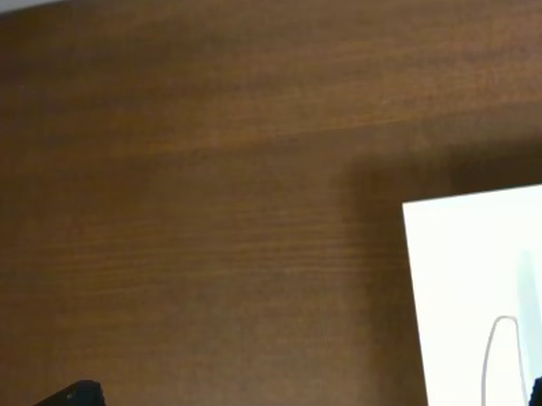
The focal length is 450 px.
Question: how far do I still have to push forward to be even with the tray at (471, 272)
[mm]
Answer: 186 mm.

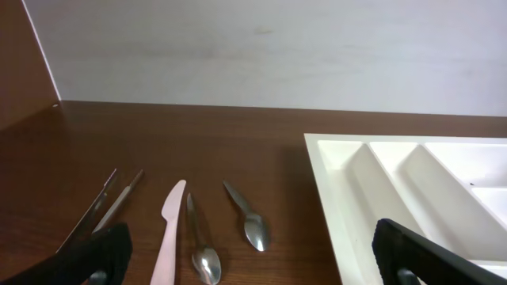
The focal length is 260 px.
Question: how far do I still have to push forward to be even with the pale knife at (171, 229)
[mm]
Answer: 155 mm.

